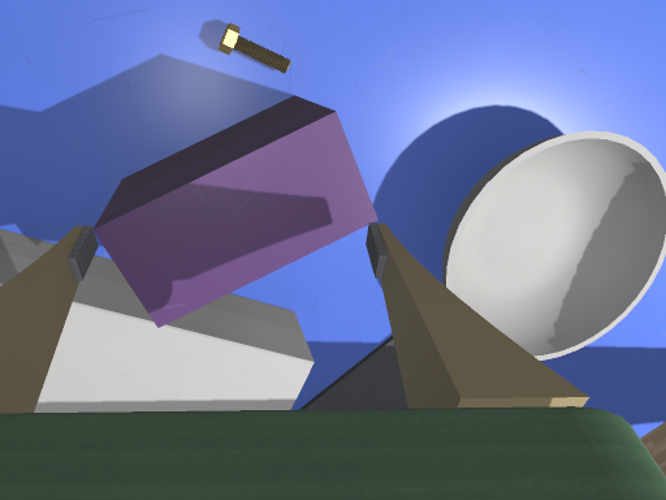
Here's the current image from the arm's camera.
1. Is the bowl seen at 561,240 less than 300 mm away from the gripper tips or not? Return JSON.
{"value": true}
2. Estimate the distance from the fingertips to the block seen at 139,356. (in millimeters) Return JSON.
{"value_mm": 68}
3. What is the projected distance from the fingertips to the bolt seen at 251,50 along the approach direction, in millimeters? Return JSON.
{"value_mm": 69}
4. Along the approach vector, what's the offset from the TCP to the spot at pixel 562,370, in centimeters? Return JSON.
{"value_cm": 5.0}
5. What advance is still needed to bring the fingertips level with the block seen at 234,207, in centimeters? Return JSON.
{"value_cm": 0.8}
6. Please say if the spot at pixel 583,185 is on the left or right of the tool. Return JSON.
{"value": "right"}
